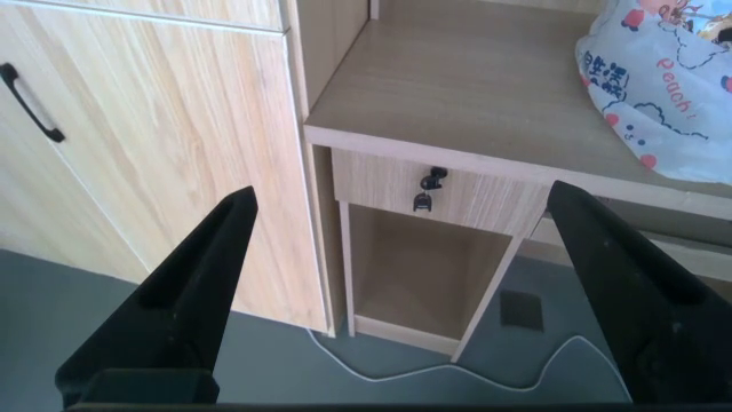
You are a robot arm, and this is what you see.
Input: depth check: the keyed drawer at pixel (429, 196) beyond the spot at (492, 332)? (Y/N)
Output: N
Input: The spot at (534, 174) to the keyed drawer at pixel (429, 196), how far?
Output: Best guess: 12.8 cm.
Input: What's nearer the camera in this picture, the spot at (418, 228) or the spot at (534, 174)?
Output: The spot at (534, 174) is the nearer one.
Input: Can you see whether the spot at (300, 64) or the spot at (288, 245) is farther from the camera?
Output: That would be the spot at (288, 245).
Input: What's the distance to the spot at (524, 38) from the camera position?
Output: Close to 63.0 cm.
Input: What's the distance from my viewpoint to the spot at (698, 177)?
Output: Estimated at 40.9 cm.
